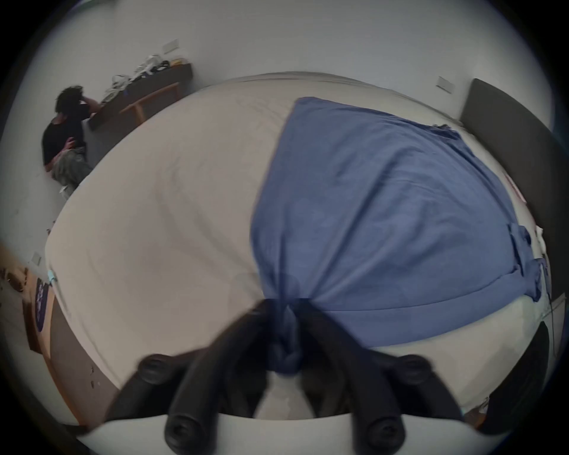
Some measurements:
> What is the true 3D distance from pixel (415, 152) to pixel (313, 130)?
about 19.8cm
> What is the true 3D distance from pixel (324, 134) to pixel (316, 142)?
about 3.8cm
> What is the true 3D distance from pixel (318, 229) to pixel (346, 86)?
about 94.8cm
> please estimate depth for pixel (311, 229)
about 15.4cm
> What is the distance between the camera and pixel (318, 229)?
about 15.4cm
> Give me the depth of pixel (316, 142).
about 23.7cm
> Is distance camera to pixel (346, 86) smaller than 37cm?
nope
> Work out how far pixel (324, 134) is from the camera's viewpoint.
about 25.4cm
